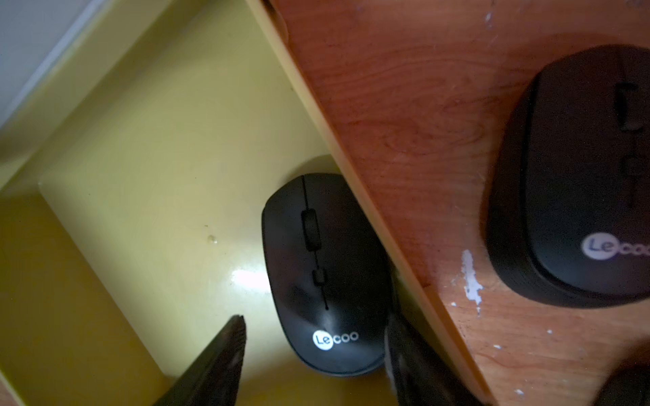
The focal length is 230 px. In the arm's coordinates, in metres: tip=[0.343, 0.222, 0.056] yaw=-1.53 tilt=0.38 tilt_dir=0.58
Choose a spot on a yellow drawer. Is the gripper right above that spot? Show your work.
Yellow drawer: pixel (158, 158)
Going straight down, the gripper lands at: (322, 322)
Gap right in the picture ≈ -0.107 m
Gap up in the picture ≈ 0.066 m
Picture right, in the arm's axes = (cos(yaw), sin(yaw)) = (cos(-1.53), sin(-1.53)) = (0.041, -0.999)
Picture up, in the arm's axes = (-sin(yaw), cos(yaw)) = (0.999, 0.041)
Move = gap right * picture right + gap up * picture up = -0.107 * (0.041, -0.999) + 0.066 * (0.999, 0.041) = (0.062, 0.110) m
Goal = tip + move = (0.343, 0.222) + (0.062, 0.110) = (0.405, 0.332) m
Distance to move = sqrt(0.062^2 + 0.110^2) = 0.126 m
Lined up (within 0.02 m)? 0.126 >= 0.02, so no
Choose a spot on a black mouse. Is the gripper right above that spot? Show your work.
Black mouse: pixel (323, 274)
Going straight down, the gripper lands at: (322, 322)
Gap right in the picture ≈ 0.000 m
Gap up in the picture ≈ 0.019 m
Picture right, in the arm's axes = (cos(yaw), sin(yaw)) = (cos(-1.53), sin(-1.53)) = (0.041, -0.999)
Picture up, in the arm's axes = (-sin(yaw), cos(yaw)) = (0.999, 0.041)
Move = gap right * picture right + gap up * picture up = 0.000 * (0.041, -0.999) + 0.019 * (0.999, 0.041) = (0.019, 0.001) m
Goal = tip + move = (0.343, 0.222) + (0.019, 0.001) = (0.362, 0.223) m
Distance to move = sqrt(0.019^2 + 0.001^2) = 0.019 m
Lined up (within 0.02 m)? 0.019 < 0.02, so yes
